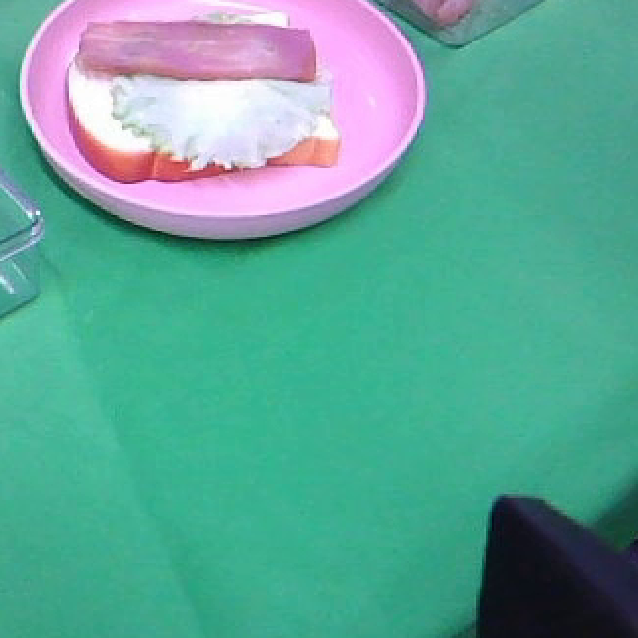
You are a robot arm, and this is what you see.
The longest measurement of the bacon strip located at (x=170, y=50) is around 12.6 cm.
The range from the camera to the bacon strip located at (x=170, y=50) is 52.2 cm.
